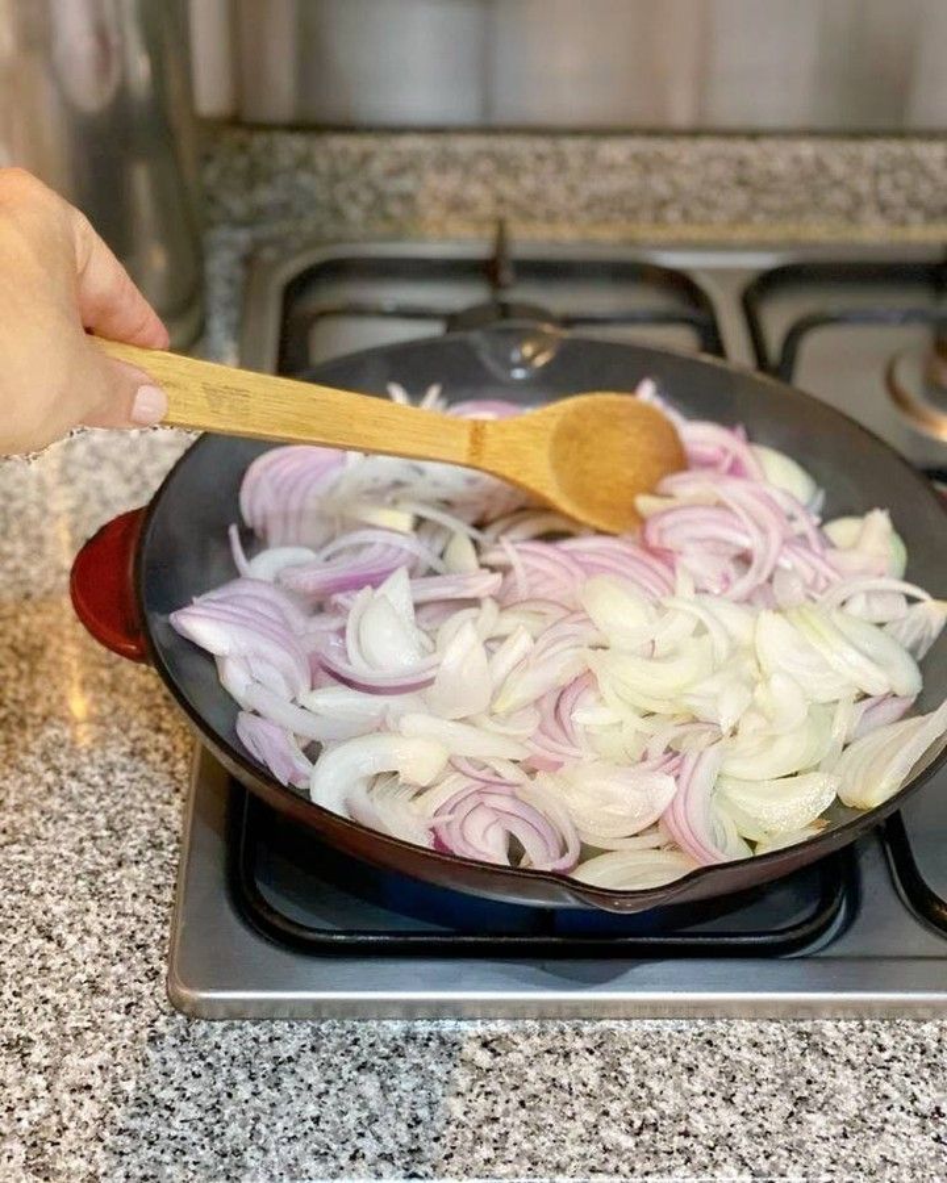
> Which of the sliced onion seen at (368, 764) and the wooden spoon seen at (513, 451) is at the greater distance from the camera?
The wooden spoon
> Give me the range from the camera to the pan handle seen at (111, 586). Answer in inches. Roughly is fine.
Around 36 in
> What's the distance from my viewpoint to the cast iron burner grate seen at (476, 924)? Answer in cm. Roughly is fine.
Around 86 cm
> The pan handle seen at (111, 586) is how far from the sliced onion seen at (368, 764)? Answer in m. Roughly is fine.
Around 0.13 m
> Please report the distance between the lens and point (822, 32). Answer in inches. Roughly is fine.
Around 50 in
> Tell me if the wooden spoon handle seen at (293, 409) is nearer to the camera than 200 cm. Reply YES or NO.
YES
